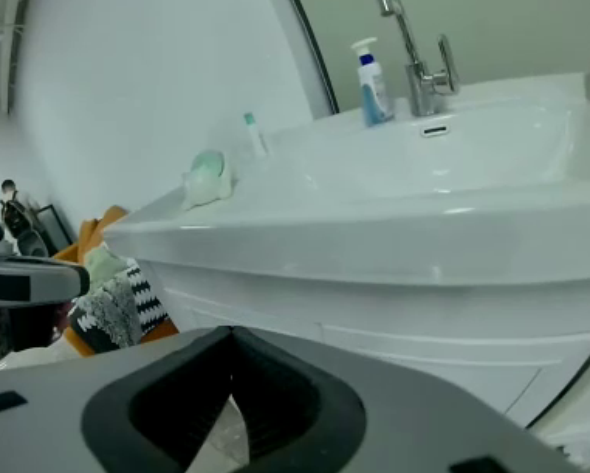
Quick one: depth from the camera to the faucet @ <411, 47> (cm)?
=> approx. 34.5 cm
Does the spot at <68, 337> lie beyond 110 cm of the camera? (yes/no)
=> no
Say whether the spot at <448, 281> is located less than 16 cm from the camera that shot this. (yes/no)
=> yes
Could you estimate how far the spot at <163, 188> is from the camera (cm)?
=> approx. 92.5 cm
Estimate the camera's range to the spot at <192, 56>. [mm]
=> approx. 543 mm
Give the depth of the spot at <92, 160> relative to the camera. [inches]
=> approx. 42.4 in
